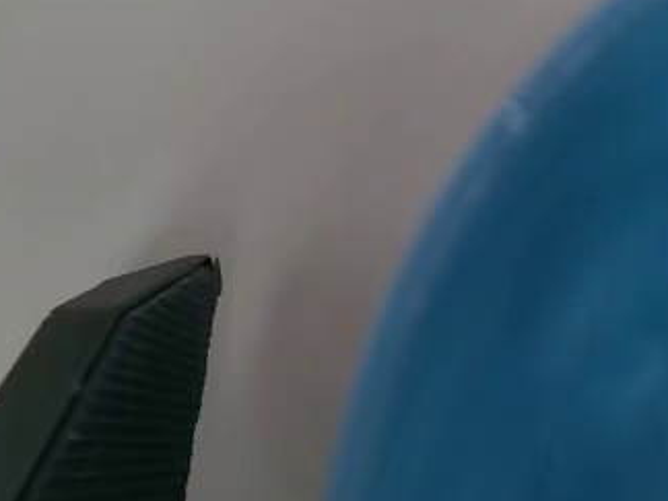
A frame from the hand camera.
**Question:** Relative to the camera, is the spot at pixel [528, 497] farther off than the spot at pixel [64, 403]? (yes/no)
**Answer:** yes

**Question:** camera-to-spot at pixel [225, 184] minus camera-to-spot at pixel [75, 452]?
**Answer:** approximately 5.6 centimeters

**Question:** What distance is the spot at pixel [64, 314] from the camera at?
**Answer:** approximately 8.0 centimeters

**Question:** Where along the depth axis is the spot at pixel [427, 314], counting from the camera?
**Answer:** approximately 8.7 centimeters

**Question:** Find the distance between the spot at pixel [151, 353] and the camera.
**Answer:** approximately 8.2 centimeters

